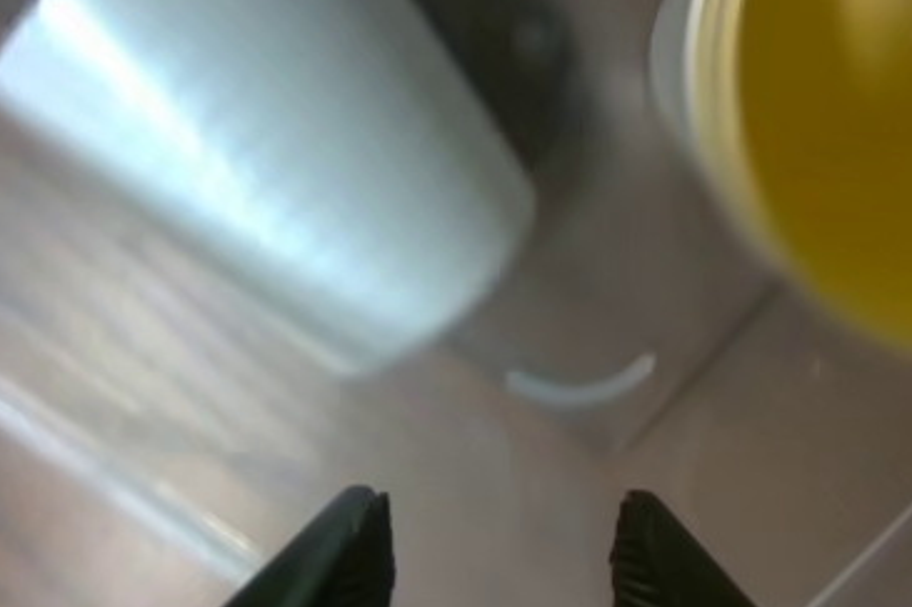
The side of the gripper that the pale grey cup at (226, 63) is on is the left.
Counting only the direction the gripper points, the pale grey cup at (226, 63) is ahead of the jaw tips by 61 mm.
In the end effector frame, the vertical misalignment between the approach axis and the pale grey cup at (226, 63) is 45 mm up.
